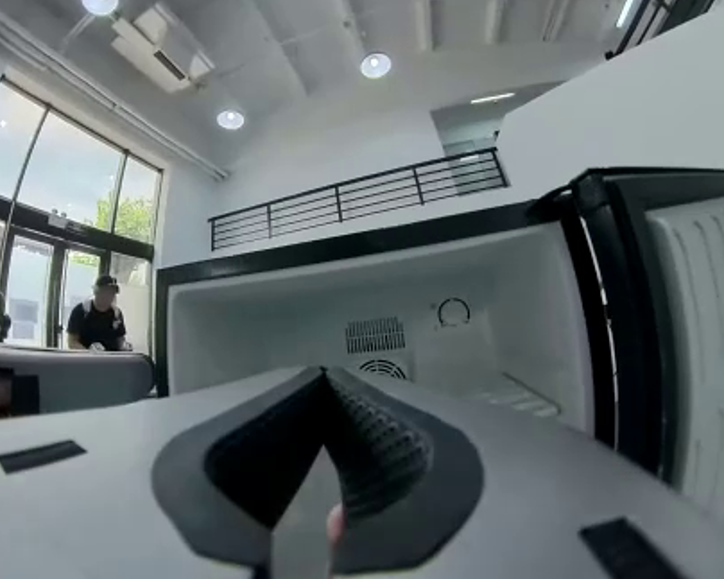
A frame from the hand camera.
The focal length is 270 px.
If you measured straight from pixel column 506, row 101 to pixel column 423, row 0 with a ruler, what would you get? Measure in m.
2.27 m.
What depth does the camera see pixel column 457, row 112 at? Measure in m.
4.12 m.
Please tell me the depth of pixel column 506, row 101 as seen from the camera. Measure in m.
3.93 m.
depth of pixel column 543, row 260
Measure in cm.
21 cm.
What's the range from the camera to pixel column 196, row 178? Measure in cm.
434 cm.
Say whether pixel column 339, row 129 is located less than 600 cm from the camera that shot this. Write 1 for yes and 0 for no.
1
